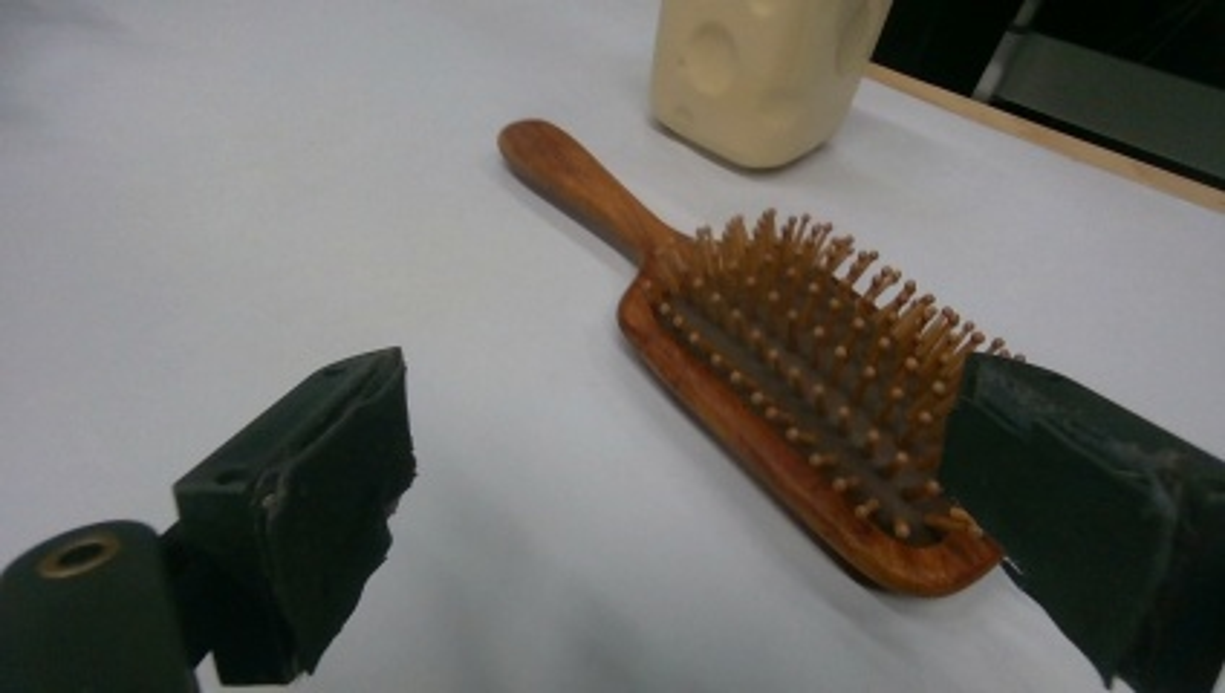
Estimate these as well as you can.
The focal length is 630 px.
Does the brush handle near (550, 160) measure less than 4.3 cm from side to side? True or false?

True.

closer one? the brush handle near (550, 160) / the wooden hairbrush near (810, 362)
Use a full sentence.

For the brush handle near (550, 160) versus the wooden hairbrush near (810, 362), closer to the camera is the wooden hairbrush.

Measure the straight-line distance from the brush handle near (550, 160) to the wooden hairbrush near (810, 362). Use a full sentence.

The segment joining the brush handle near (550, 160) and the wooden hairbrush near (810, 362) has a length of 13.9 cm.

